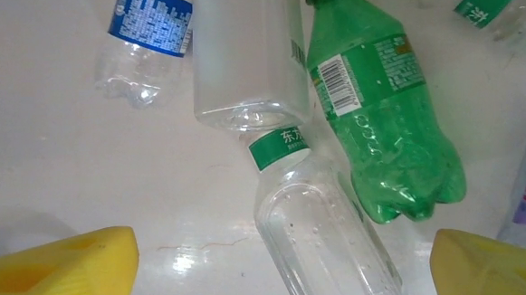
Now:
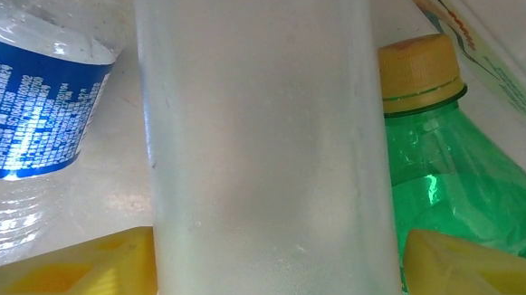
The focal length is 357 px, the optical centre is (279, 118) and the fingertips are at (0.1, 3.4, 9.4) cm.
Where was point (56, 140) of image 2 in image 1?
[170, 37]
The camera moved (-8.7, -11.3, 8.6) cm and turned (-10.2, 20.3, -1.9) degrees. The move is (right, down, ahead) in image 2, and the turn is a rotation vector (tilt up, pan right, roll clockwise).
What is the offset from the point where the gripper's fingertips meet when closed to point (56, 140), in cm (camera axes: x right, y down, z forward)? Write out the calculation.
Same point in image 1: (170, 37)
Lens distortion: small
Without the rotation = (170, 37) rotated by (10.2, -20.3, 1.9) degrees = (-3, -67)
Shift in y = -67 - 140 = -207 px
Pixels from centre = -67 - 118 = -185 px
Depth = (focal length * move down - pixels from centre * move ahead) / shift = (357 * (-11.3) - (-185) * 8.6) / (-207) = (-4034.1 - (-1591)) / (-207) = -2443.1 / (-207) = 11.8 cm
Right of the camera = (x - centre x) * depth / focal length = (56 - 279) * 11.8 / 357 = -7.4 cm
Down from the camera = (y - centre y) * depth / focal length = (140 - 118) * 11.8 / 357 = 0.7 cm
Offset = (right, down, depth) - fingertips = (-7.4, 0.7, 11.8) - (0.1, 3.4, 9.4) = (-7.5, -2.7, 2.4) cm
Is that point where the fingertips would close? no
